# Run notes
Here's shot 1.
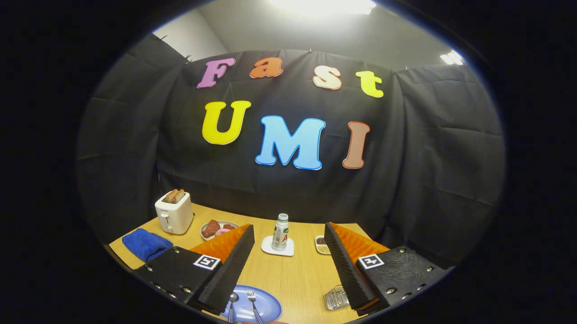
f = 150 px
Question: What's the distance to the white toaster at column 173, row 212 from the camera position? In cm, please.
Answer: 42.4

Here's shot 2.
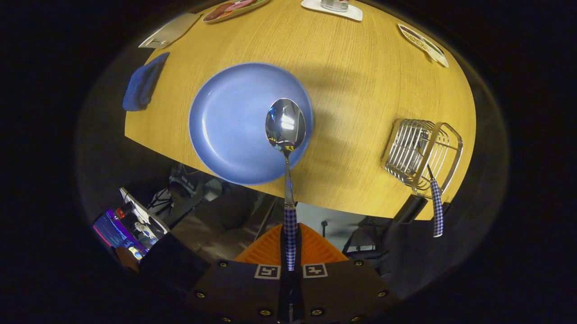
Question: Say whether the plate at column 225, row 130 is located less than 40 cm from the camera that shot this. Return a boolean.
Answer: true

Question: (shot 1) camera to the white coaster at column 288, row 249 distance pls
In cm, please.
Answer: 53.3

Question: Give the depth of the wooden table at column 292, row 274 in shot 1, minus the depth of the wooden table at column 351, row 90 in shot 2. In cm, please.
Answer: 19.8

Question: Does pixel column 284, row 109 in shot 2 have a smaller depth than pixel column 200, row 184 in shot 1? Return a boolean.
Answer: true

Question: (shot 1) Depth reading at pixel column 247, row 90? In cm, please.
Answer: 78.5

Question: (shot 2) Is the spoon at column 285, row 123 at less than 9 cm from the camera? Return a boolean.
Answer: false

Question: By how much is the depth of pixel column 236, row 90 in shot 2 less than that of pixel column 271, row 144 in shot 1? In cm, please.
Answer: 60.4

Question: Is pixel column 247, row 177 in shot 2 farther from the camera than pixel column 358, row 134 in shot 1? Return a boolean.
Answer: false

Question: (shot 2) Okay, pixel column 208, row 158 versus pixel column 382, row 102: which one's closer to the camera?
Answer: pixel column 382, row 102

